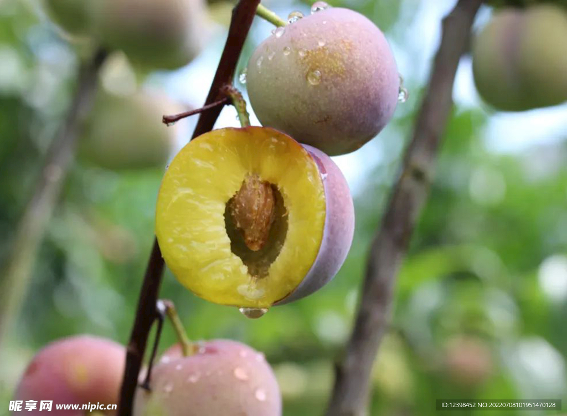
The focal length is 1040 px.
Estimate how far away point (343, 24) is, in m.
0.267
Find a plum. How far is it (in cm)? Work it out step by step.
Pixel: (254, 217)
Edges: (157, 204), (352, 231)
Apparent size = sqrt((352 - 157)**2 + (231 - 204)**2) = 197 px
True size ~ 4.8 cm
Distance = focal length * true size / apparent size = 1040 * 4.8 / 197 = 25.3 cm
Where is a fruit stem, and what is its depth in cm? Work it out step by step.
Pixel: (179, 328)
Edges: (166, 300), (191, 354)
Apparent size = sqrt((191 - 166)**2 + (354 - 300)**2) = 60 px
True size ~ 1.8 cm
Distance = focal length * true size / apparent size = 1040 * 1.8 / 60 = 31.2 cm
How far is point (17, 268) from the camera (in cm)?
39.7
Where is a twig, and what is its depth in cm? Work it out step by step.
Pixel: (193, 112)
Edges: (161, 122), (230, 99)
Apparent size = sqrt((230 - 161)**2 + (122 - 99)**2) = 73 px
True size ~ 1.8 cm
Distance = focal length * true size / apparent size = 1040 * 1.8 / 73 = 25.6 cm
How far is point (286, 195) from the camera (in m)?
0.257
